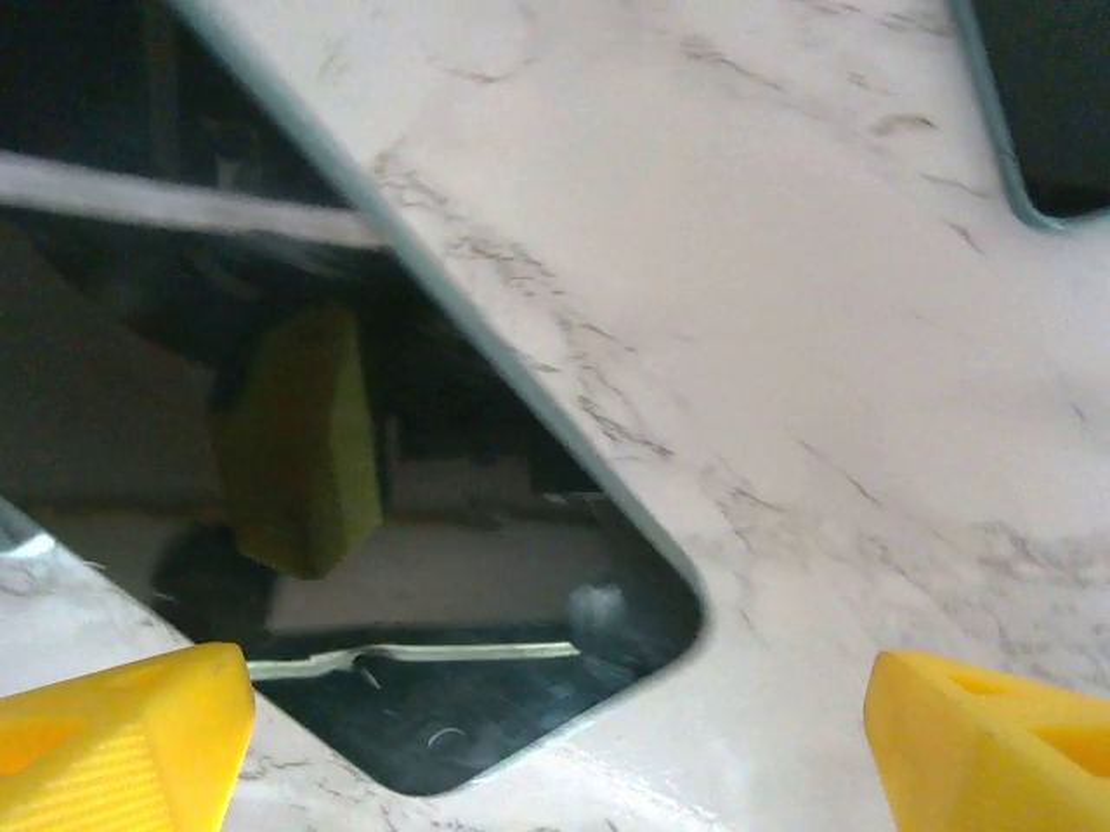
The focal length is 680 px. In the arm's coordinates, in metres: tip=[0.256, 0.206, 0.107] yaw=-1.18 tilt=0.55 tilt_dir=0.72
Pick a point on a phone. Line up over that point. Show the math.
Phone: pixel (1038, 52)
Spot straight below the gripper: (628, 582)
Error right in the image ≈ 0.103 m
Error up in the image ≈ 0.132 m
Image right, in the arm's axes = (cos(yaw), sin(yaw)) = (cos(-1.18), sin(-1.18)) = (0.381, -0.925)
Image up, in the arm's axes = (-sin(yaw), cos(yaw)) = (0.925, 0.381)
Move = error right * image right + error up * image up = 0.103 * (0.381, -0.925) + 0.132 * (0.925, 0.381) = (0.161, -0.045) m
Goal = tip + move = (0.256, 0.206) + (0.161, -0.045) = (0.417, 0.161) m
Distance to move = sqrt(0.161^2 + (-0.045)^2) = 0.167 m
Lined up to begin with (within 0.02 m)? 0.167 >= 0.02, so no
